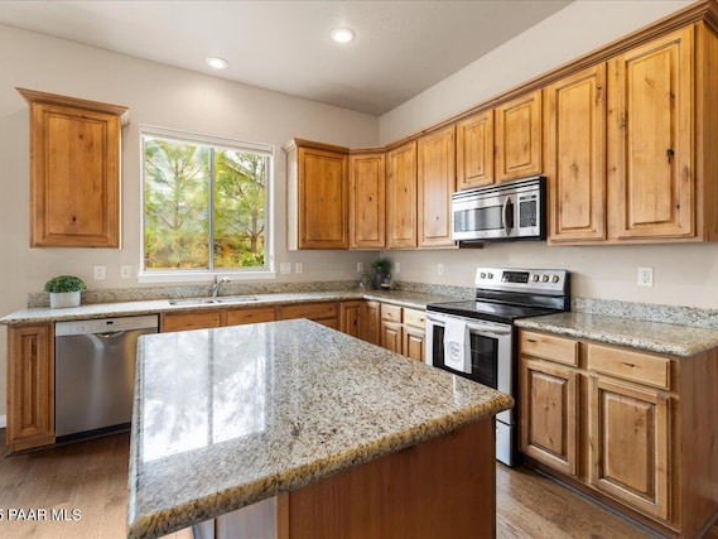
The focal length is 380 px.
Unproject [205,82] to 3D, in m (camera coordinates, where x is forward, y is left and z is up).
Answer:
(3.71, 1.51, 1.83)

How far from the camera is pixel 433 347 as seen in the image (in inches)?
117

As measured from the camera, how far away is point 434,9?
108 inches

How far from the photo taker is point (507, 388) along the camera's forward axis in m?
2.38

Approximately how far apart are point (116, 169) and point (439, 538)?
328 cm

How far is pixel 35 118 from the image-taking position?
2.71 m

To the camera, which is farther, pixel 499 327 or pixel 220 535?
pixel 499 327

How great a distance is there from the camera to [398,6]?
2703 mm

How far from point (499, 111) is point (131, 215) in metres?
3.22

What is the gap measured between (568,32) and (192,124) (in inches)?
129

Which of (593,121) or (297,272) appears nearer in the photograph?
(593,121)

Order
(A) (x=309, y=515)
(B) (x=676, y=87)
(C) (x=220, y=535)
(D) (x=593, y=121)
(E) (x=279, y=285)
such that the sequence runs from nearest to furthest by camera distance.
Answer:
(A) (x=309, y=515) < (C) (x=220, y=535) < (B) (x=676, y=87) < (D) (x=593, y=121) < (E) (x=279, y=285)

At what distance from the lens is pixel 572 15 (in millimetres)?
2713

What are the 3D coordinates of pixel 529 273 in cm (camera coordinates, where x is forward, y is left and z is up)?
(293, -132, -3)

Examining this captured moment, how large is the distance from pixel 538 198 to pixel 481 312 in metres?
0.86

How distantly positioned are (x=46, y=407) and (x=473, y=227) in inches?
133

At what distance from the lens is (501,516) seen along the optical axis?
6.38 feet

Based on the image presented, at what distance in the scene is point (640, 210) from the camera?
206 centimetres

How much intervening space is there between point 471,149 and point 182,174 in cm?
274

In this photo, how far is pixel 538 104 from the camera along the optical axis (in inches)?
101

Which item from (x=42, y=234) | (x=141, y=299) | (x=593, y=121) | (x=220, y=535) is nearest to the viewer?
(x=220, y=535)

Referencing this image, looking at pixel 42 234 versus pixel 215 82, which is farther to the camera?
pixel 215 82

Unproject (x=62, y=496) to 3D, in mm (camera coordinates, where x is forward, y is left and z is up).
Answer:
(2111, 1655, -1268)
